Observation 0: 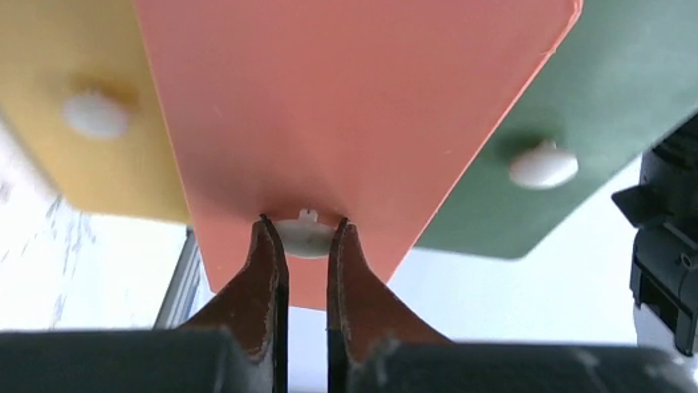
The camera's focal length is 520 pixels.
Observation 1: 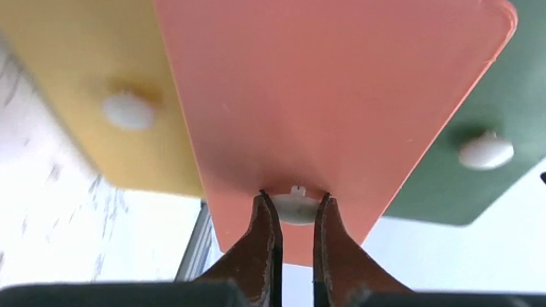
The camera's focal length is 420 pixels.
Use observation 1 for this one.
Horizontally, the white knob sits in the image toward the right.
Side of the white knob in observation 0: right.
